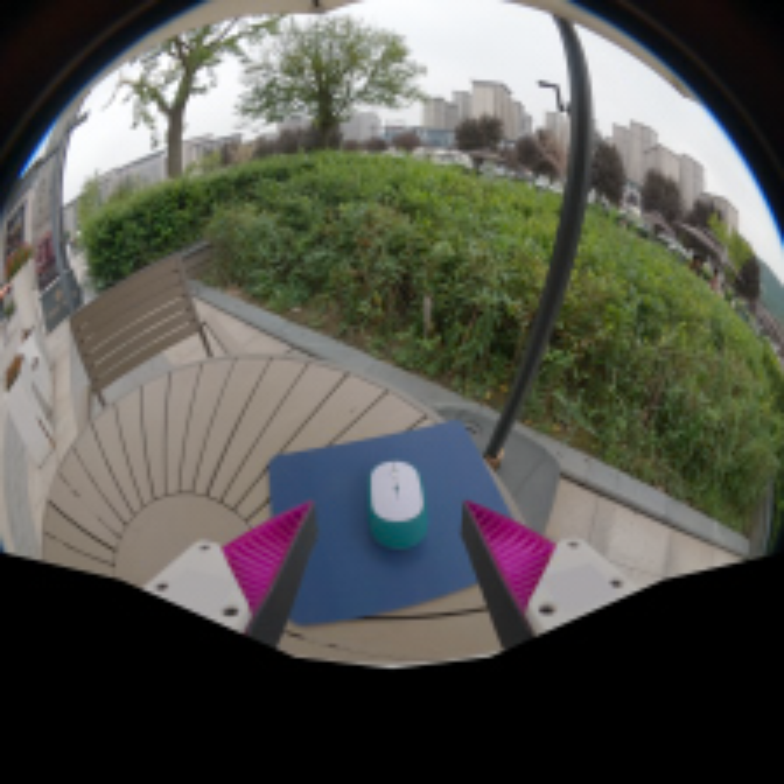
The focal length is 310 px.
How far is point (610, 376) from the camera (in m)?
1.175
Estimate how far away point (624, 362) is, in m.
1.122
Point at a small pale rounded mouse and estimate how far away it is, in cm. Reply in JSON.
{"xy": [397, 516], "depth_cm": 26.5}
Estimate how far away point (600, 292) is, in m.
1.106
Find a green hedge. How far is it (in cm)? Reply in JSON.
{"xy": [645, 372], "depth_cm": 109.3}
